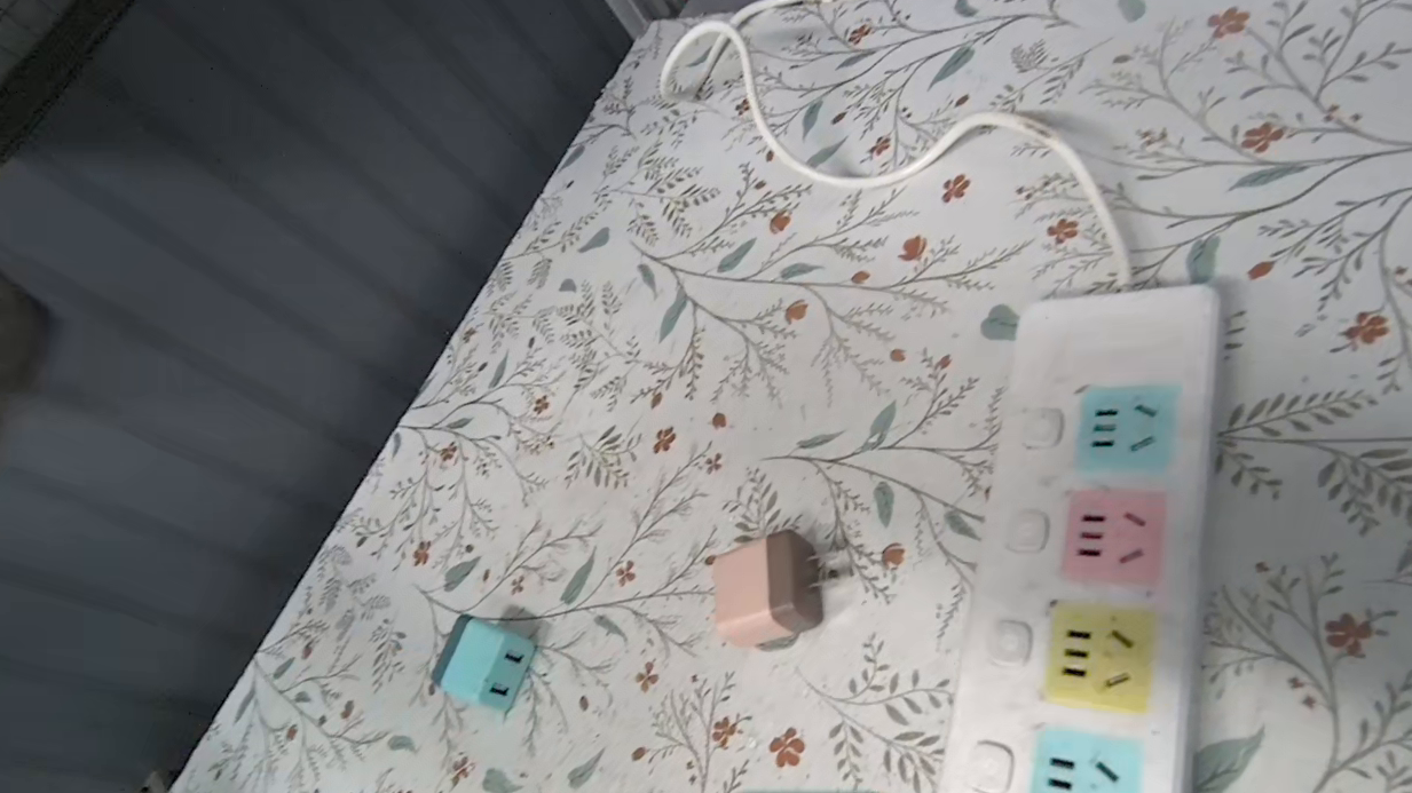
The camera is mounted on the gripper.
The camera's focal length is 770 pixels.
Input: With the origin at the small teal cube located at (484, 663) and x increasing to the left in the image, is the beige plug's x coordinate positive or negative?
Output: negative
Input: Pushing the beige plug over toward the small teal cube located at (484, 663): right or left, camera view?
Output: left
